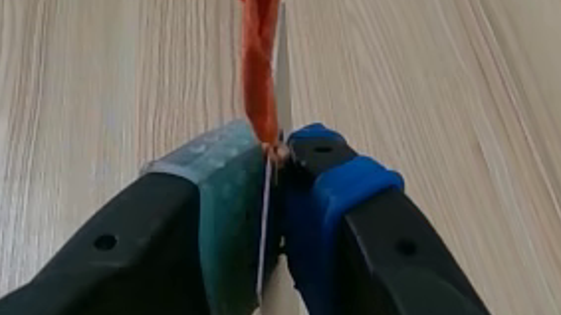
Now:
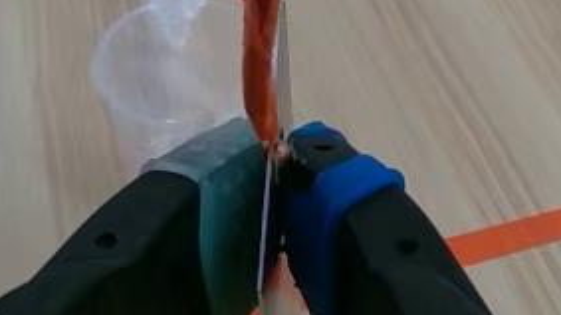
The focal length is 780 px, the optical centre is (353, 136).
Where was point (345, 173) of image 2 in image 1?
on the gripper
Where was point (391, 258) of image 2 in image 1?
on the gripper
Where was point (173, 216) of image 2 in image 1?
on the gripper
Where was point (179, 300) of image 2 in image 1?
on the gripper
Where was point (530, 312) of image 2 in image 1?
out of view
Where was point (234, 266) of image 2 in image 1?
on the gripper
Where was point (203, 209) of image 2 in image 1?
on the gripper
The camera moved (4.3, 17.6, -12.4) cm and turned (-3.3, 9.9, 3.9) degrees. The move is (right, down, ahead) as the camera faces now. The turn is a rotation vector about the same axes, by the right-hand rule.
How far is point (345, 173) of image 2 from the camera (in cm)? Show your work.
In image 1: it moves with the camera, so can't triangulate
Depth ≈ 10.4 cm
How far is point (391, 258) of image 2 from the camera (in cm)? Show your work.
In image 1: it moves with the camera, so can't triangulate
Depth ≈ 8.8 cm
